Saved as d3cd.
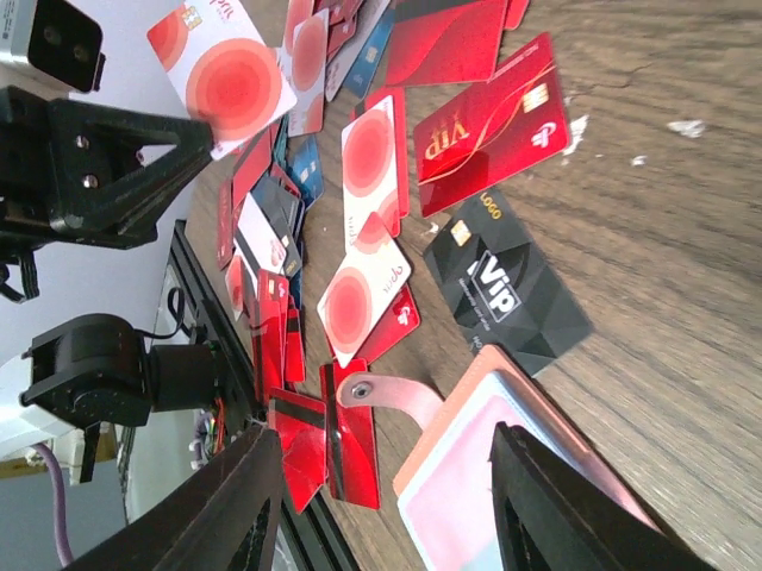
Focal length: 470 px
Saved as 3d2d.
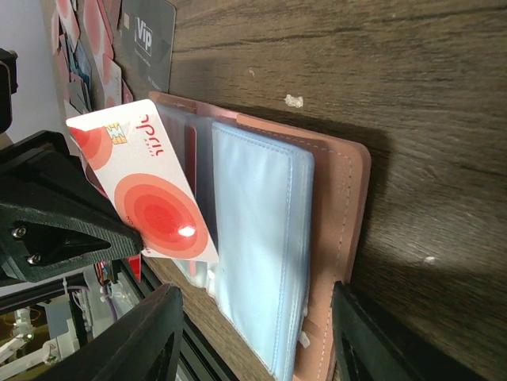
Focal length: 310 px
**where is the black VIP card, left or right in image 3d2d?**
Left.

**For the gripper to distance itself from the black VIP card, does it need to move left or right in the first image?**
Left.

